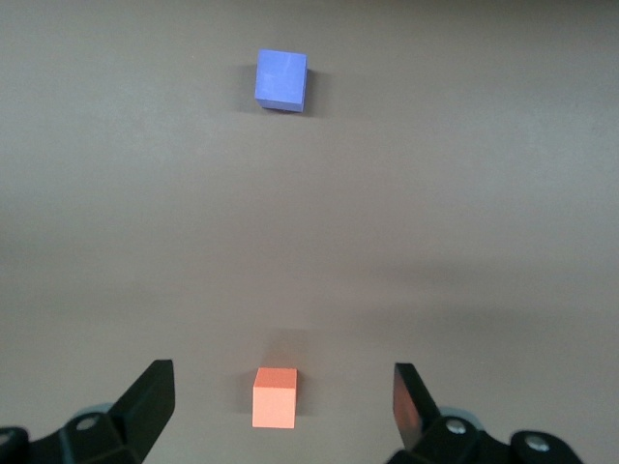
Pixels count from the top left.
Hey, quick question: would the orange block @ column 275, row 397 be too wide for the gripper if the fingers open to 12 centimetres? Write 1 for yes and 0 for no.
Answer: 0
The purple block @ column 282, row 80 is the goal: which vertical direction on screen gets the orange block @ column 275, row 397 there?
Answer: up
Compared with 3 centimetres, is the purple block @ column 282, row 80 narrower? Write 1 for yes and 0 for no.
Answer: 0
